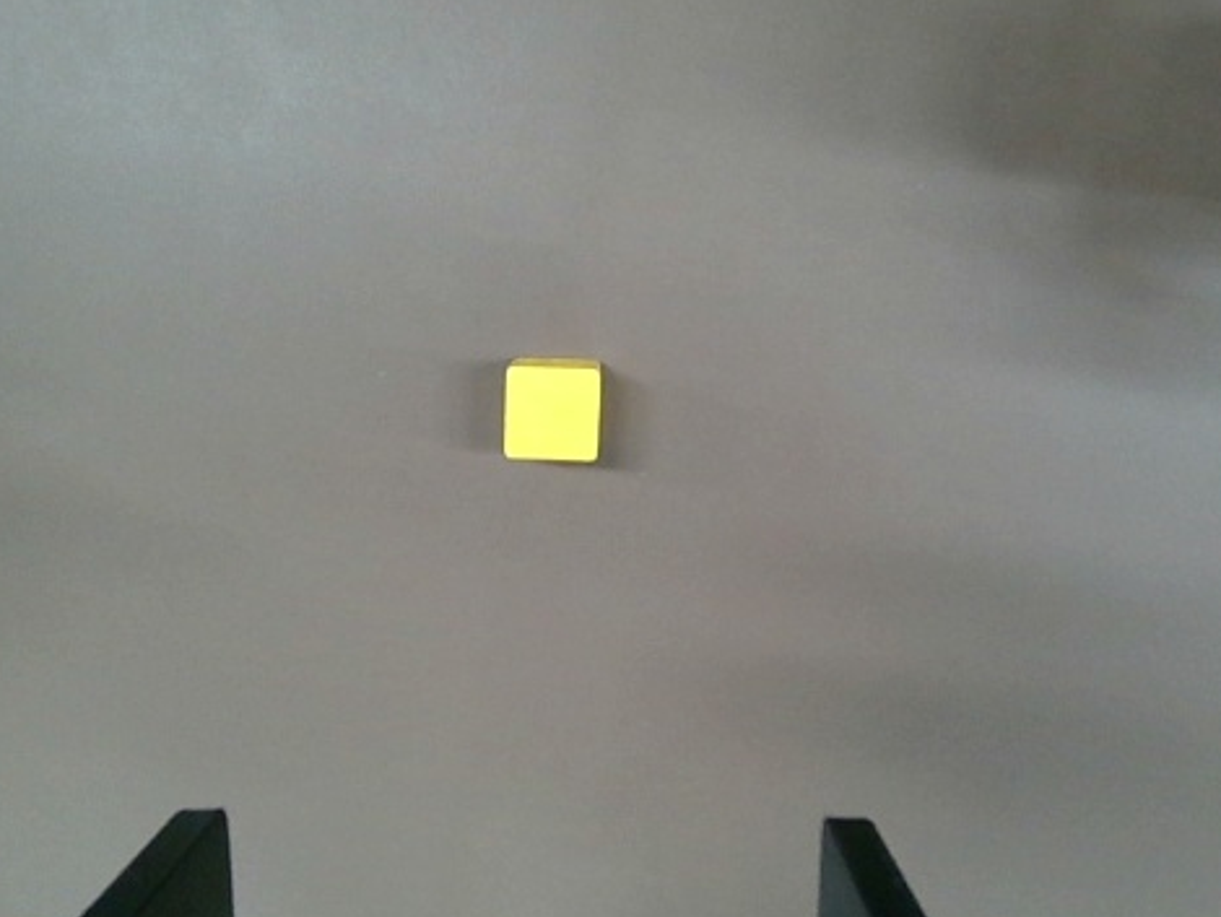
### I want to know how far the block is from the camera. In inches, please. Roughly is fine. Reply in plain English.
I'd estimate 21 inches.

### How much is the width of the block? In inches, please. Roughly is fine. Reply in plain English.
The block: about 2 inches.

